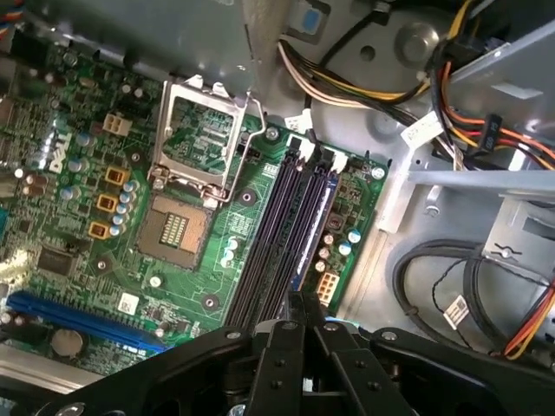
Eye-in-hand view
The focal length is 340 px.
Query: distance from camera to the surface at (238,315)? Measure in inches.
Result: 8.8 in
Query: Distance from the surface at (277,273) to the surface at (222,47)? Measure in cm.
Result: 14.0 cm
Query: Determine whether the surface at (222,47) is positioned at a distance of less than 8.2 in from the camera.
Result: Yes
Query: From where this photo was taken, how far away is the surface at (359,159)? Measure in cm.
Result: 21.4 cm
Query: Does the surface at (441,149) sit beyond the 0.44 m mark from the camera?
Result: No
